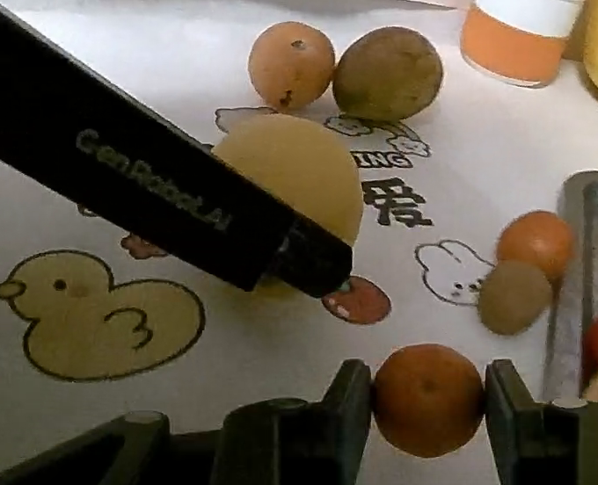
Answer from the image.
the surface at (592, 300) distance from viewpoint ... 26.5 cm
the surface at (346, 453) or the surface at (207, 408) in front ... the surface at (346, 453)
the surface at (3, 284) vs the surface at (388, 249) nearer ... the surface at (3, 284)
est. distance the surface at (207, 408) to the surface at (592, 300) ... 17.3 cm
